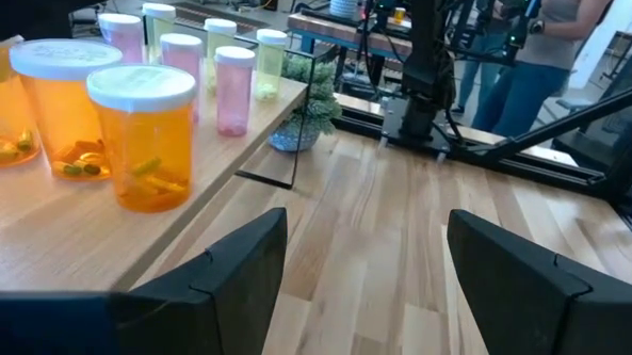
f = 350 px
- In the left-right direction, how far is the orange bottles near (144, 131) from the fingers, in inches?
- 4.0 inches to the left
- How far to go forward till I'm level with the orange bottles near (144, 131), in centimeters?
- 5.5 centimeters
